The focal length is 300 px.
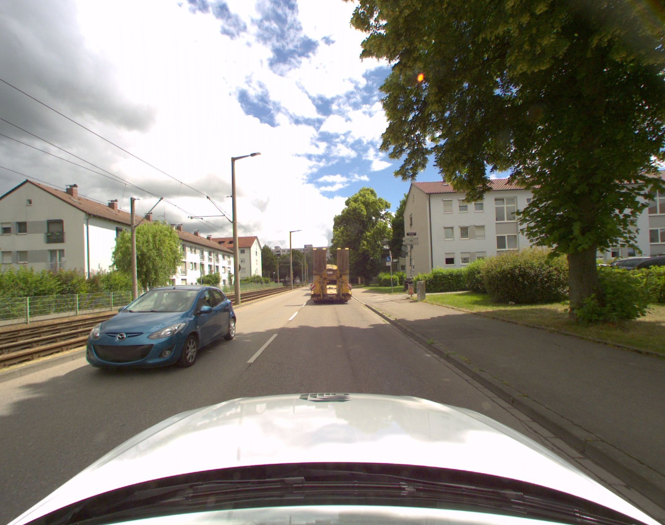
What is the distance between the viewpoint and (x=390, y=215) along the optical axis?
2043 inches

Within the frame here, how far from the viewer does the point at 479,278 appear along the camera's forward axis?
693 inches

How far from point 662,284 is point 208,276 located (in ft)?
161

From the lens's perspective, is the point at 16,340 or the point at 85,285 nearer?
the point at 16,340

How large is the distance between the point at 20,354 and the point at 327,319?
331 inches

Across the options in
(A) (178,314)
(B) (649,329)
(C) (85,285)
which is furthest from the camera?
(C) (85,285)

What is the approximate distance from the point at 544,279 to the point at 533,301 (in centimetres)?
93

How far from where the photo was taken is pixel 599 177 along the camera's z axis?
732 centimetres

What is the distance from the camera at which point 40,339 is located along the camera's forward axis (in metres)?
8.31

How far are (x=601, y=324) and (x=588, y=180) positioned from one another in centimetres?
313

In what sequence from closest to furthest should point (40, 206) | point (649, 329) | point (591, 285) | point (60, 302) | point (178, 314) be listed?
point (178, 314), point (649, 329), point (591, 285), point (60, 302), point (40, 206)

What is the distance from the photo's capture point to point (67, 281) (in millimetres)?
16970

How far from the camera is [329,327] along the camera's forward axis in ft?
31.4

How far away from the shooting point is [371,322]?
10670mm

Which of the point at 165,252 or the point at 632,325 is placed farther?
the point at 165,252

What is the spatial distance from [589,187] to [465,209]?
24614mm

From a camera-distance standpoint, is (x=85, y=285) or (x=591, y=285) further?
(x=85, y=285)

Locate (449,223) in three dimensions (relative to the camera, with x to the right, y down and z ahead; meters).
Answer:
(11.36, -3.65, 30.23)

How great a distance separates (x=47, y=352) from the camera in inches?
271

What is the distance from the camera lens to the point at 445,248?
30.1 metres

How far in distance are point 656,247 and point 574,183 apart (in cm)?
3373

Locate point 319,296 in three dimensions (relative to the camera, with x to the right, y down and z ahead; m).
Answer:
(-0.81, 2.12, 18.73)

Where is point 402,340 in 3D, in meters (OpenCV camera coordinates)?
(1.69, 1.88, 7.28)
